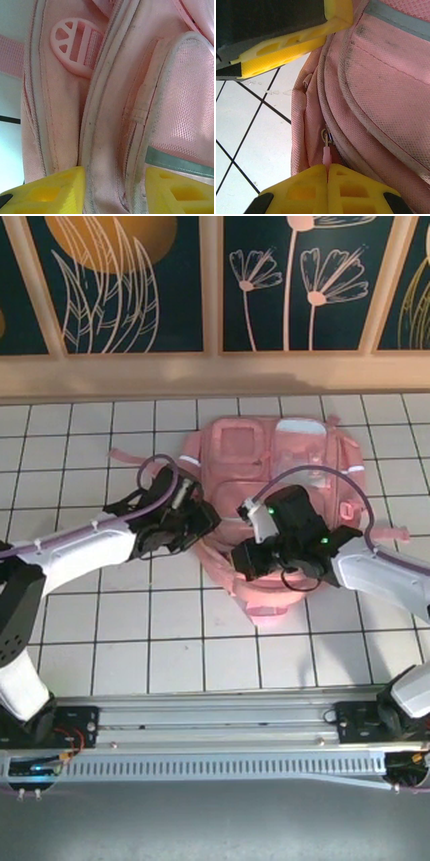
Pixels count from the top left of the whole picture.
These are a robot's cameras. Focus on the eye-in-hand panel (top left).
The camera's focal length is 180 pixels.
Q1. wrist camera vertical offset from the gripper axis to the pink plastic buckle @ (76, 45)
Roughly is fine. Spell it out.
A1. Up by six centimetres.

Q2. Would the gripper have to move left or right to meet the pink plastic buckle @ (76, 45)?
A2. Left.

